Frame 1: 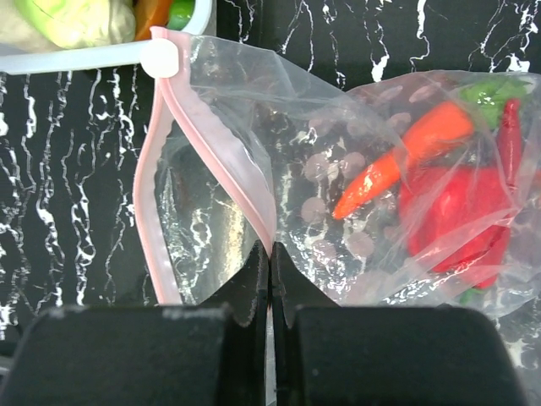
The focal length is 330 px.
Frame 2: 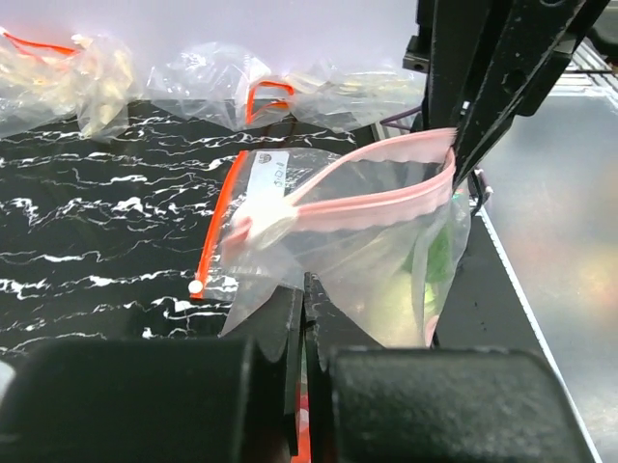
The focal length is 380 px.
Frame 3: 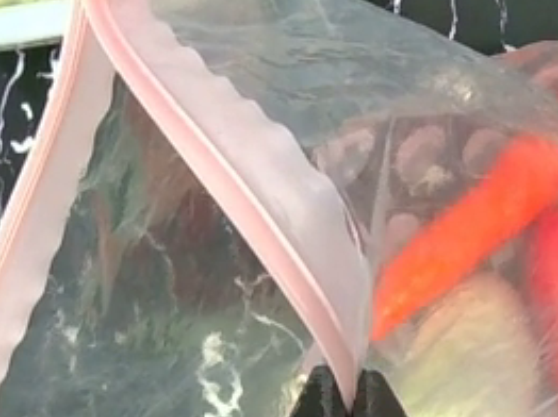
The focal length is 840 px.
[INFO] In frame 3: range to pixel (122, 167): 18.3 centimeters
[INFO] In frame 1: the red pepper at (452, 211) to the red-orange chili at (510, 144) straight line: 7.8 centimeters
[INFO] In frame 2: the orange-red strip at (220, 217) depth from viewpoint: 51.2 centimeters
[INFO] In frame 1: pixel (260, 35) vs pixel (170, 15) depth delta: 6.9 centimeters
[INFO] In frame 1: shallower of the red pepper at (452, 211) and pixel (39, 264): the red pepper at (452, 211)
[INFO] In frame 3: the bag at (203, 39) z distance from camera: 17.1 centimeters
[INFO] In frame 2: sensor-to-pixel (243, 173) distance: 56.0 centimeters
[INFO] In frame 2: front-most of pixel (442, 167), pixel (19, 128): pixel (442, 167)
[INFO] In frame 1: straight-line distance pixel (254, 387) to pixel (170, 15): 30.9 centimeters
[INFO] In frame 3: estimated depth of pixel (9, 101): 51.8 centimeters
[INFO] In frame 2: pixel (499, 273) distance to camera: 49.2 centimeters
